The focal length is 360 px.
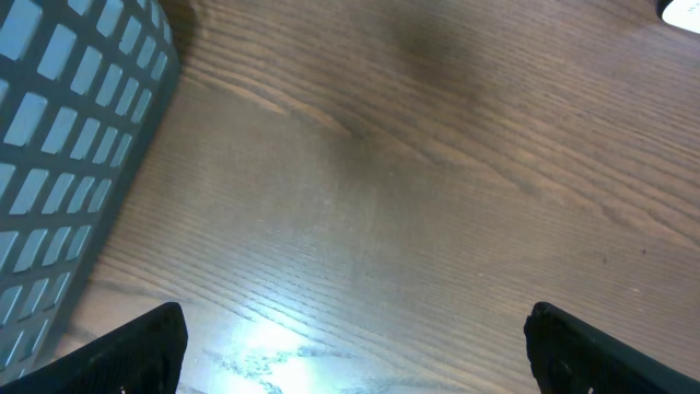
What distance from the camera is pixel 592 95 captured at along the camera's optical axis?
334mm

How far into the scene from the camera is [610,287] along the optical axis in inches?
12.58

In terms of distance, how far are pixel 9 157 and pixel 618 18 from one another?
0.482 meters

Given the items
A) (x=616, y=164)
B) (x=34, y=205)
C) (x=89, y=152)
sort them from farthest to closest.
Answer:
1. (x=616, y=164)
2. (x=89, y=152)
3. (x=34, y=205)

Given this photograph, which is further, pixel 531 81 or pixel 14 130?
pixel 531 81

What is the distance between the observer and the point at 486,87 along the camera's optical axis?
0.331 meters

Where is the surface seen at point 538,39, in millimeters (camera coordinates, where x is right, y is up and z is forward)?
(178, 151, 337)

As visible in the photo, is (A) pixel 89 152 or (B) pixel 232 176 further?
(B) pixel 232 176

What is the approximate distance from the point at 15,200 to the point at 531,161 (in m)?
0.371

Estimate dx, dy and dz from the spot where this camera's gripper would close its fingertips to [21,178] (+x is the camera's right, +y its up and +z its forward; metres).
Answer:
(-0.169, 0.043, 0.085)

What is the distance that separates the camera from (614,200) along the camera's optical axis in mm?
326

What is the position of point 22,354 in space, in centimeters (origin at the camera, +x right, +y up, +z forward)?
(-23.7, -11.2, 25.3)

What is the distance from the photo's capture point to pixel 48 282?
9.62 inches

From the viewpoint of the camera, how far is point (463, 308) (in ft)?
1.030

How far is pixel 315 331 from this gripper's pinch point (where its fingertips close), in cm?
23.1

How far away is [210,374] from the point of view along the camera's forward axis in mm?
303

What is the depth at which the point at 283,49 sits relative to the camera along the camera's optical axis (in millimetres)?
328

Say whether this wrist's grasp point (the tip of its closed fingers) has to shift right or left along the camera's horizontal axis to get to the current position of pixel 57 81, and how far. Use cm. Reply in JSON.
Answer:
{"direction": "left", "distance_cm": 15.0}

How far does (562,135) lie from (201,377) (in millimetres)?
390

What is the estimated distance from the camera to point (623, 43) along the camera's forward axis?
0.339 metres

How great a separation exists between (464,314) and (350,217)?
0.133m

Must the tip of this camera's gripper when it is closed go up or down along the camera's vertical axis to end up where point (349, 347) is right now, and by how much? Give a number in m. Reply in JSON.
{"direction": "down", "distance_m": 0.096}

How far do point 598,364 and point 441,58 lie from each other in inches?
12.31

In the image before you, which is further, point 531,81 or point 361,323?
point 531,81

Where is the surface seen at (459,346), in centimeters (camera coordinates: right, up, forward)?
(9.5, -13.1, 31.1)

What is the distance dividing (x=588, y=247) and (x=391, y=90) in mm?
232

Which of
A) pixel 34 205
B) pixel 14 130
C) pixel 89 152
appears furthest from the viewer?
pixel 89 152
